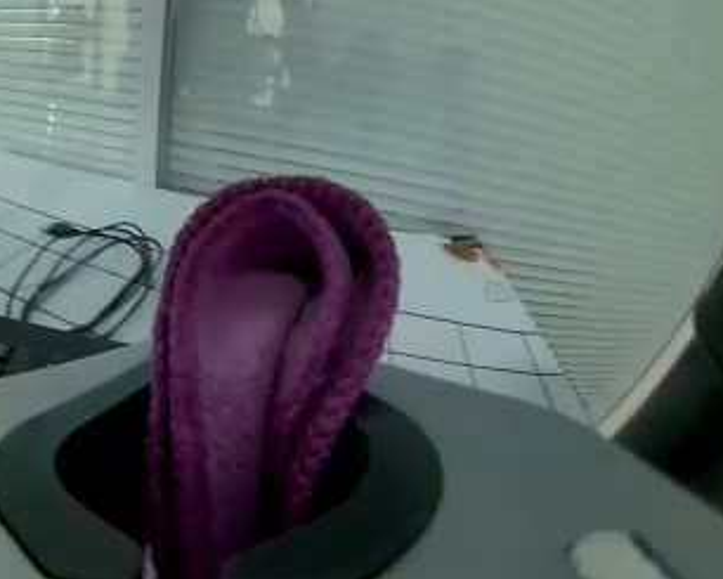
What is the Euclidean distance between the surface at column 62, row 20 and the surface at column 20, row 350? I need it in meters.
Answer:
Roughly 0.452m in a straight line.
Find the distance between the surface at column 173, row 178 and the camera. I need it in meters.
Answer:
I'd say 0.433m.
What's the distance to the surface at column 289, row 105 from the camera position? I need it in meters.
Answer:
0.396m from the camera.
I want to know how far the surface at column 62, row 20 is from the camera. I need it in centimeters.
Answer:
26.3cm, roughly.
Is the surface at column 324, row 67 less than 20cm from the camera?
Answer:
No.
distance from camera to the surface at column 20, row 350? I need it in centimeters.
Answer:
About 15.8cm.
